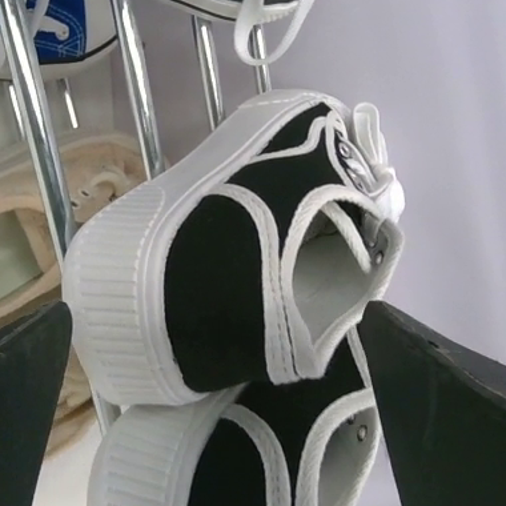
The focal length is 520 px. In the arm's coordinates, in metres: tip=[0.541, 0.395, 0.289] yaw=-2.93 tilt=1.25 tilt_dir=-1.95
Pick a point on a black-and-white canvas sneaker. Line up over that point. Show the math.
Black-and-white canvas sneaker: at (227, 274)
Going straight down, the gripper lands at: (130, 308)
Gap right in the picture ≈ 0.016 m
Gap up in the picture ≈ 0.010 m
Picture right, in the arm's axes = (cos(yaw), sin(yaw)) = (cos(-2.93), sin(-2.93)) = (-0.978, -0.210)
Picture up, in the arm's axes = (-sin(yaw), cos(yaw)) = (0.210, -0.978)
Move = gap right × picture right + gap up × picture up = 0.016 × (-0.978, -0.210) + 0.010 × (0.210, -0.978) = (-0.014, -0.013) m
New position = tip + move = (0.541, 0.395) + (-0.014, -0.013) = (0.527, 0.382) m
Length of the move = √((-0.014)² + (-0.013)²) = 0.019 m
Lined up before moving (within 0.02 m)? 0.019 < 0.02, so yes
